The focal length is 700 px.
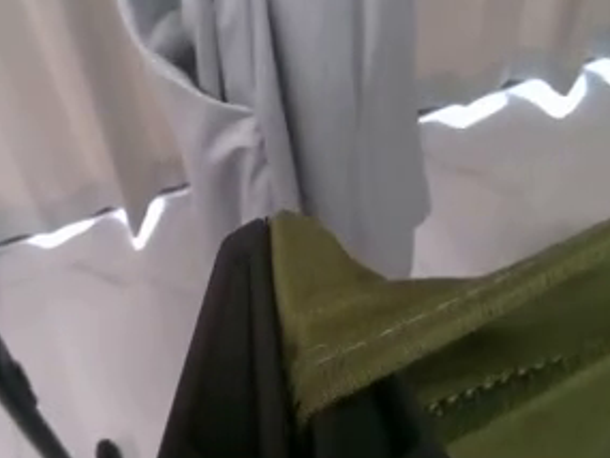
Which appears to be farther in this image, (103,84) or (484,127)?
(484,127)

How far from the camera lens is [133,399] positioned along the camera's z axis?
46.48 inches

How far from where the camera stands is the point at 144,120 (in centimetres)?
133.9

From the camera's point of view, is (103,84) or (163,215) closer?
(103,84)

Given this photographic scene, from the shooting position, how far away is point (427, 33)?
1.491 metres

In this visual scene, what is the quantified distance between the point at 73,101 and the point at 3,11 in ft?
0.686

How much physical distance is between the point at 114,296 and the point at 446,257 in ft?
2.132

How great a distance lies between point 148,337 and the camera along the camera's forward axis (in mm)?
1271

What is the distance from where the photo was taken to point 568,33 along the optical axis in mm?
1627

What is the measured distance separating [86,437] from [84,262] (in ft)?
1.324

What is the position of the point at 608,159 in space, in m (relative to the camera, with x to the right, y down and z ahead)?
(0.631, -0.144, 1.572)

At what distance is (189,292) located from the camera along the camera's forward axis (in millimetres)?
1338

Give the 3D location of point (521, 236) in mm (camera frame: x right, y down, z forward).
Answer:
(413, 16, 1426)

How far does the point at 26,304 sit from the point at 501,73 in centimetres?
115.9

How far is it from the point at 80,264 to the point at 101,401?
335 mm

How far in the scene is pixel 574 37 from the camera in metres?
1.634

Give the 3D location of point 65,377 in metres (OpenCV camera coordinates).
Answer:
(-0.435, 0.270, 1.208)

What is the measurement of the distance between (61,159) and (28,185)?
8.6 centimetres

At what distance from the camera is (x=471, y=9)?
4.913ft

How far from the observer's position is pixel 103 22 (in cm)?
117.0
